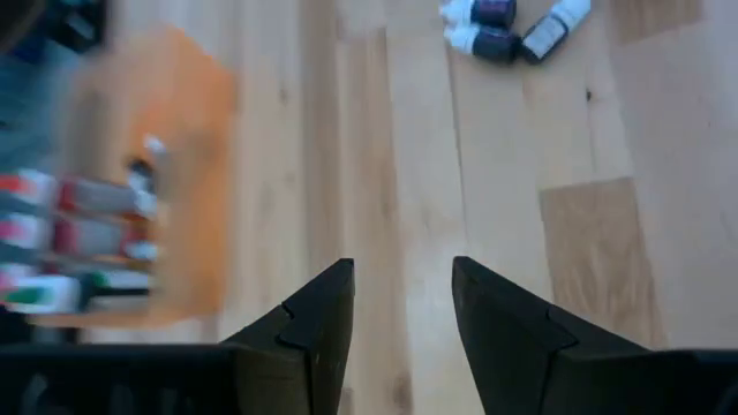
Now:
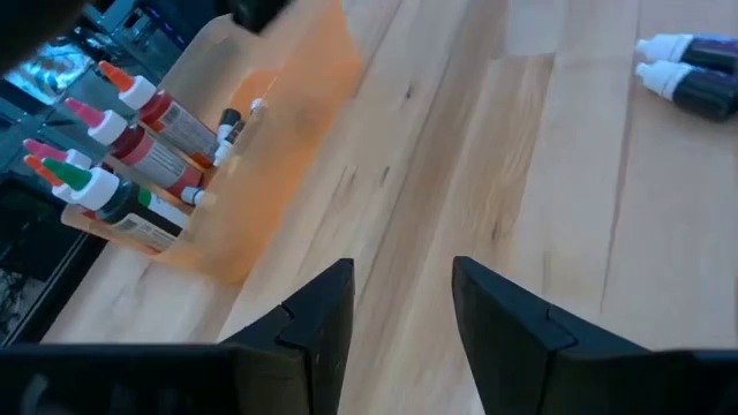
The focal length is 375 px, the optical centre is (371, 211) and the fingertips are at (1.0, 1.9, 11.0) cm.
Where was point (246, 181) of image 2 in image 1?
[182, 223]
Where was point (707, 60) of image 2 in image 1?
[487, 19]
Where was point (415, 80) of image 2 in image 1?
[283, 82]
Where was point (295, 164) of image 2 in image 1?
[215, 194]
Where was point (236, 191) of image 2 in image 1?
[179, 237]
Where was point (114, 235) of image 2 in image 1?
[88, 322]
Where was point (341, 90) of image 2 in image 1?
[225, 110]
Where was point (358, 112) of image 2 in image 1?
[247, 125]
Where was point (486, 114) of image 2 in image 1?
[349, 100]
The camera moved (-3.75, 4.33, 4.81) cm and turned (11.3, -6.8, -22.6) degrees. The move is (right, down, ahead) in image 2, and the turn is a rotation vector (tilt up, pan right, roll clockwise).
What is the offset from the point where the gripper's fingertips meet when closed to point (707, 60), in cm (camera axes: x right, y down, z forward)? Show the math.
In image 1: (487, 19)
Lens distortion: small
Without the rotation = (487, 19) rotated by (-11.3, 6.8, 22.6) degrees = (579, 161)
Shift in x = 579 - 707 = -128 px
Pixels from centre = 579 - 371 = 208 px
Depth = (focal length * move right - pixels from centre * move ahead) / shift = (375 * (-3.75) - 208 * 4.81) / (-128) = (-1406.25 - 1000.48) / (-128) = -2406.73 / (-128) = 18.8 cm
Right of the camera ≈ 17.1 cm
Down from the camera ≈ -7.7 cm
Offset = (right, down, depth) - fingertips = (17.1, -7.7, 18.8) - (1.0, 1.9, 11.0) = (16.1, -9.6, 7.8) cm
Is that point where the fingertips would close? no
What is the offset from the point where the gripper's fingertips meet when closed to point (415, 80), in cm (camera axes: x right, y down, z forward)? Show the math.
In image 1: (283, 82)
Lens distortion: small
Without the rotation = (283, 82) rotated by (-11.3, 6.8, 22.6) degrees = (370, 146)
Shift in y = 146 - 80 = 66 px
Pixels from centre = 146 - 211 = -65 px
Depth = (focal length * move down - pixels from centre * move ahead) / shift = (375 * 4.33 - (-65) * 4.81) / 66 = (1623.75 - (-312.65)) / 66 = 1936.4 / 66 = 29.3 cm
Right of the camera = (x - centre x) * depth / focal length = (415 - 371) * 29.3 / 375 = 3.4 cm
Down from the camera = (y - centre y) * depth / focal length = (80 - 211) * 29.3 / 375 = -10.2 cm
Offset = (right, down, depth) - fingertips = (3.4, -10.2, 29.3) - (1.0, 1.9, 11.0) = (2.4, -12.1, 18.3) cm
Is that point where the fingertips would close? no
